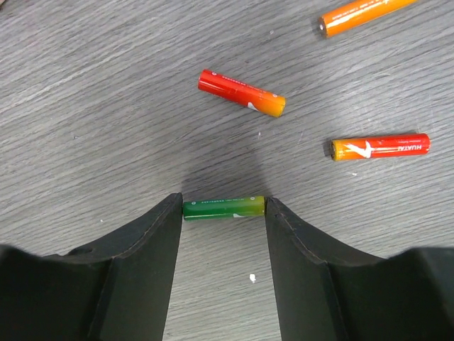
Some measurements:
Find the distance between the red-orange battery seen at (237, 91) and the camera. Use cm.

The camera is 13.1 cm from the red-orange battery seen at (237, 91).

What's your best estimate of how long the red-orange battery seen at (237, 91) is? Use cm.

close to 4.2 cm

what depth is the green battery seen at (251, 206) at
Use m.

0.146 m.

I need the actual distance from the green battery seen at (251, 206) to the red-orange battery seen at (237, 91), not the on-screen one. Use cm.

Around 5.8 cm.

